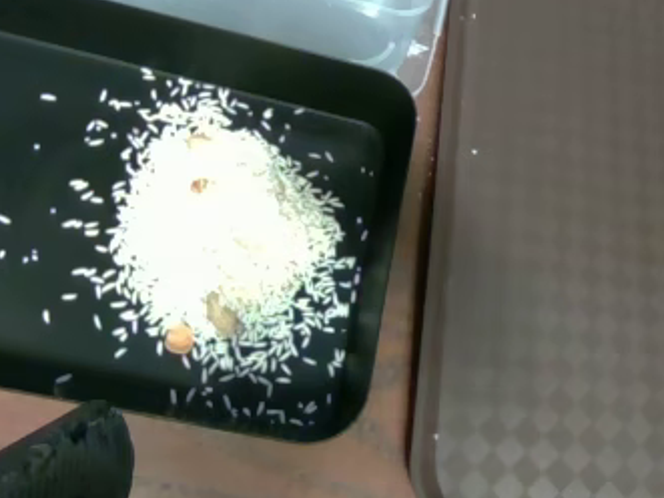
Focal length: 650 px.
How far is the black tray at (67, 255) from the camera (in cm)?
31.3
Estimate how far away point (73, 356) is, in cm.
29.4
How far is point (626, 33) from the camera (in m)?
0.443
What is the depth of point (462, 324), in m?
0.341
